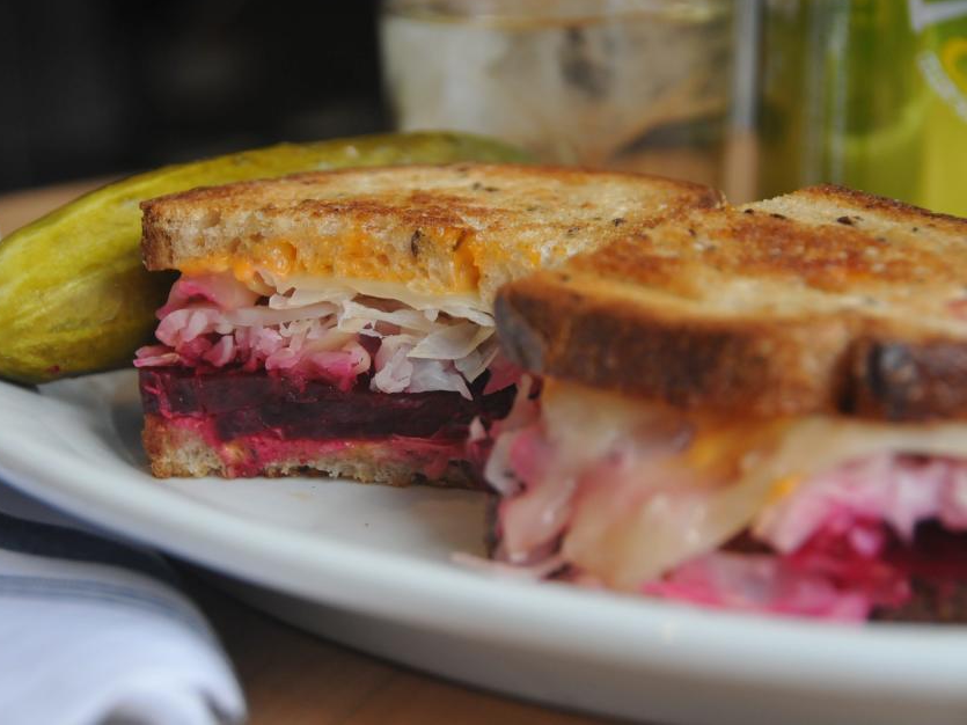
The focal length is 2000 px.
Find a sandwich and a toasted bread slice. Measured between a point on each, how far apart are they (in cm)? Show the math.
Sandwich: at (357, 313), depth ~ 38.8 cm
Toasted bread slice: at (410, 224), depth ~ 38.1 cm
Offset in the image plane ~ 2.0 cm
Depth offset = 38.8 - 38.1 = 0.7 cm
Total distance = sqrt(offset in the image plane**2 + depth offset**2) = sqrt(2.0**2 + 0.7**2) = 2.1 cm
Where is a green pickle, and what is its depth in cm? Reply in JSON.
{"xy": [101, 266], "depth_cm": 41.1}
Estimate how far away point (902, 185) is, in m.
0.52
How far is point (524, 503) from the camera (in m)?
0.33
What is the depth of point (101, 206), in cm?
41.8
